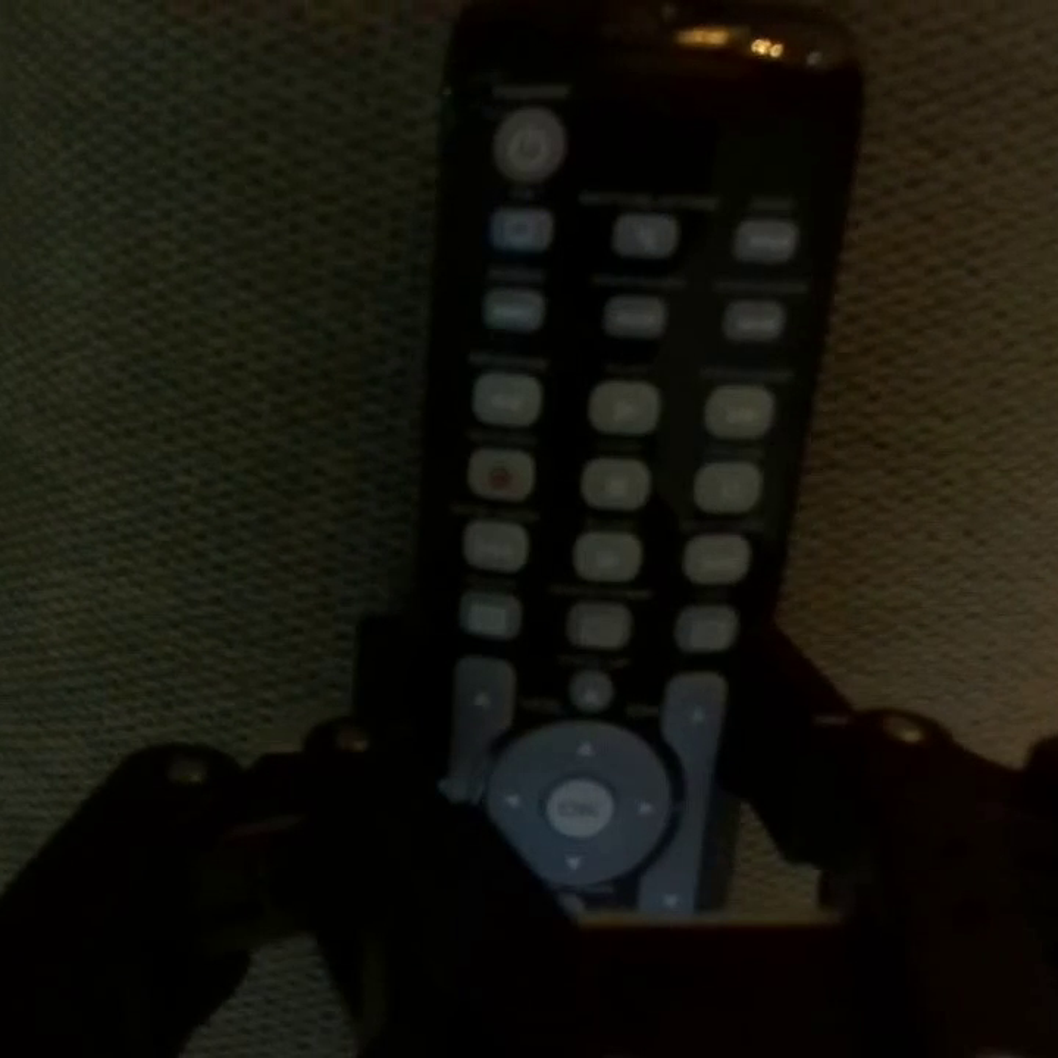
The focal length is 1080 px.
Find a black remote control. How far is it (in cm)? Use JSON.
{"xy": [648, 122], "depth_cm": 12.1}
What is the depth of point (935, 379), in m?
0.169
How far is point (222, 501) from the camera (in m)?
0.176
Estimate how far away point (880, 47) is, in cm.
15.0
